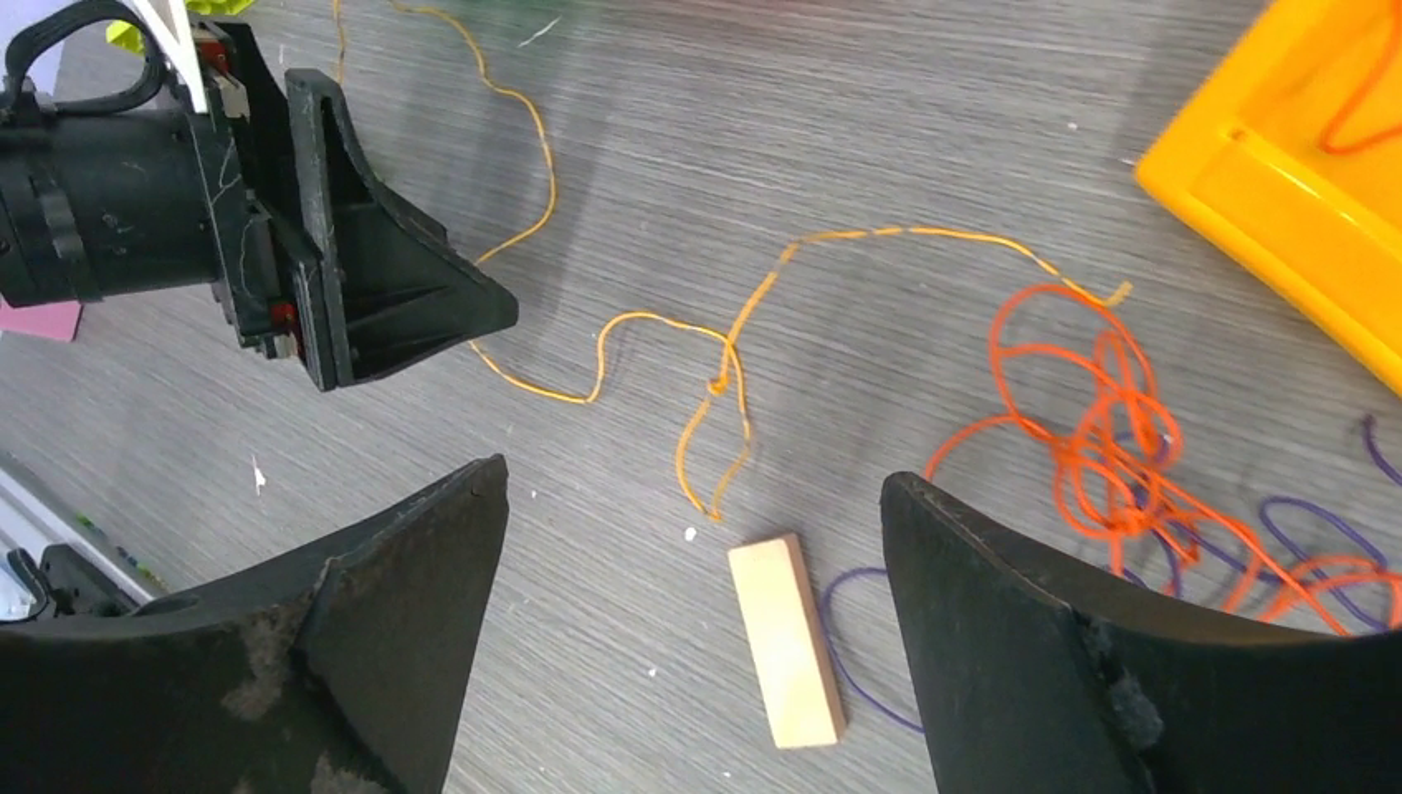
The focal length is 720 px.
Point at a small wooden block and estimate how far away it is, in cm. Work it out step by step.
Pixel: (766, 566)
Edge pixels: (762, 542), (812, 744)
Size in pixels = sqrt((812 - 762)**2 + (744 - 542)**2) = 208 px
True size ~ 7.4 cm
Distance from the camera = focal length * true size / size in pixels = 720 * 7.4 / 208 = 25.6 cm
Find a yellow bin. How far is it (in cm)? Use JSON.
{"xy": [1272, 164], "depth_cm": 18.0}
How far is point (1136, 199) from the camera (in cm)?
23.1
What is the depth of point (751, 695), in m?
0.28
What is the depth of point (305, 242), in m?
0.22
